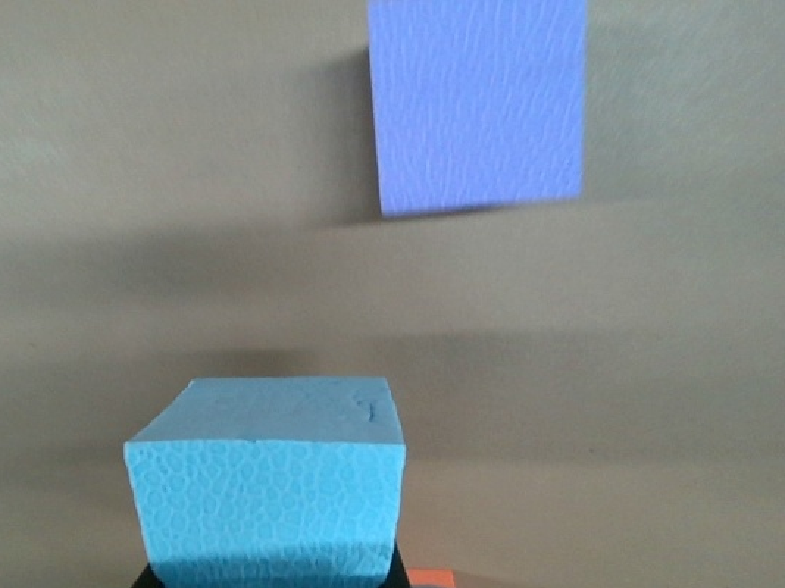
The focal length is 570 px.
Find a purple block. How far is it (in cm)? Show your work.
Position in the image: (477, 105)
Endpoints: (372, 108), (584, 108)
Span in pixels = 584 − 372 = 212 px
Real span ≈ 6.0 cm
Depth = focal length × real span / span in pixels = 570 × 6.0 / 212 = 16.1 cm
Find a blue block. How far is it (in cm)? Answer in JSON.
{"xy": [269, 515], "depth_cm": 12.5}
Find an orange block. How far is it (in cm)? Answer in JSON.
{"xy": [432, 575], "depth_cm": 28.8}
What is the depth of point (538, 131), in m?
0.166
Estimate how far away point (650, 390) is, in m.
0.248
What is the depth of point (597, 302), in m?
0.238
